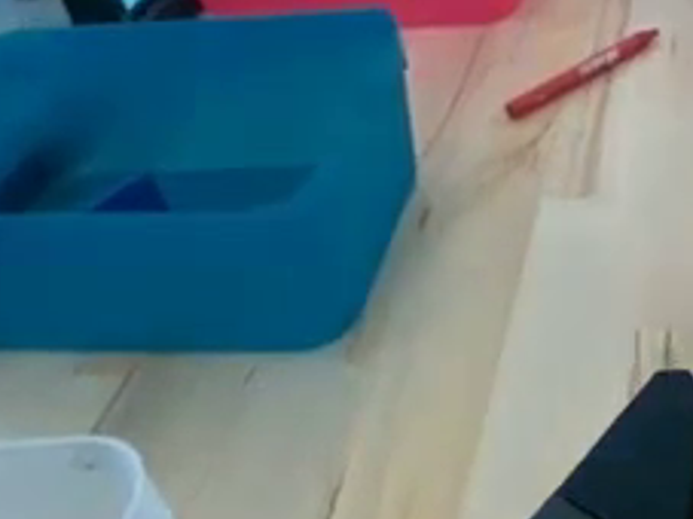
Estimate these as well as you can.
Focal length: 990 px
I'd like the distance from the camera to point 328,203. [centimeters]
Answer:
The camera is 31.6 centimeters from point 328,203.
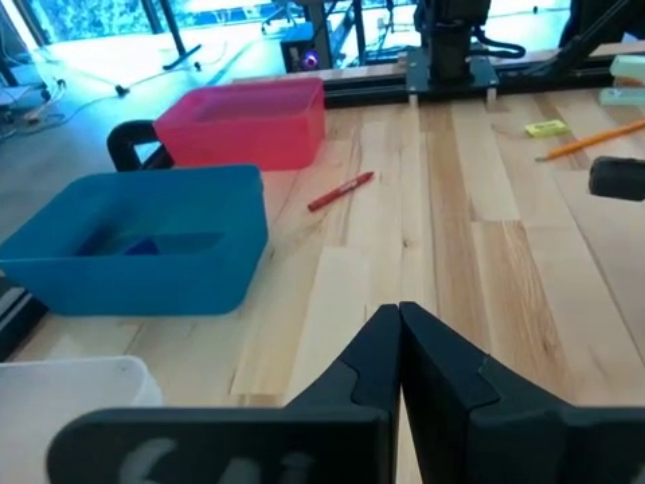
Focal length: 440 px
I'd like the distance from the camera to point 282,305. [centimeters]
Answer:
The camera is 33.9 centimeters from point 282,305.
